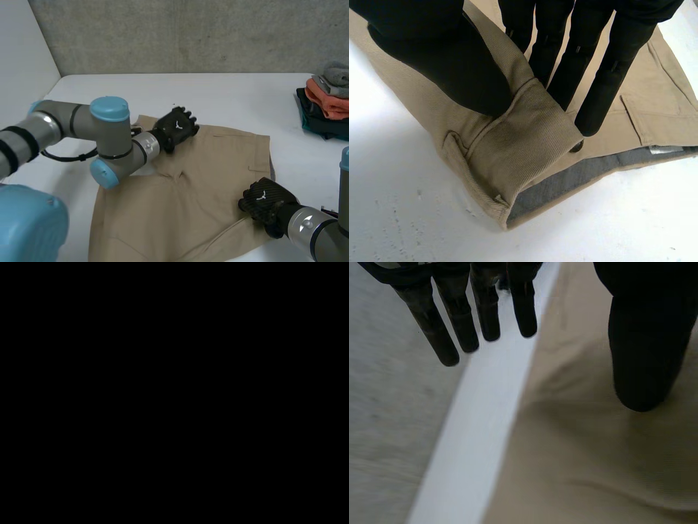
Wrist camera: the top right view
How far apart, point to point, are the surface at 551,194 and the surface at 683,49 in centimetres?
~41.8 centimetres
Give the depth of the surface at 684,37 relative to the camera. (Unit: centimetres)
~42.9 centimetres
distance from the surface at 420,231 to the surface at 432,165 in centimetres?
~3.8 centimetres
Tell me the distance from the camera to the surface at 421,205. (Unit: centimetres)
~12.4 centimetres
